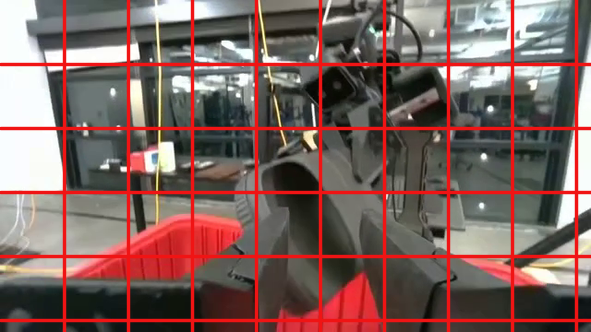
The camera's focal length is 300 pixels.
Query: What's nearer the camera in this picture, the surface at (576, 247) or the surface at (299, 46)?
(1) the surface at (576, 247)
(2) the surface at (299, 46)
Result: 1
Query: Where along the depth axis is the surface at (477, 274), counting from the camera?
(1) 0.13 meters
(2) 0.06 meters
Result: 2
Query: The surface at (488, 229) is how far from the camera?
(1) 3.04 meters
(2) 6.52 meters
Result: 1
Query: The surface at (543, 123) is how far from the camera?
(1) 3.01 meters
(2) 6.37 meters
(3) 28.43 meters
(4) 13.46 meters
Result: 1
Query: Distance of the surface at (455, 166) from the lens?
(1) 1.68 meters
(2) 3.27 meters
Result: 2
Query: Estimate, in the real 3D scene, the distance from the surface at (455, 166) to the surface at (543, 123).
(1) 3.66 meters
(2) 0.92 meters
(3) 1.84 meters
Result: 2
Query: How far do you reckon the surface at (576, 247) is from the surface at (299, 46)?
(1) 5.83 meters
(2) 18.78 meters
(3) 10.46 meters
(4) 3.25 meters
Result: 4
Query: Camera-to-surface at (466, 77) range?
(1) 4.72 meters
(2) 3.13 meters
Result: 2
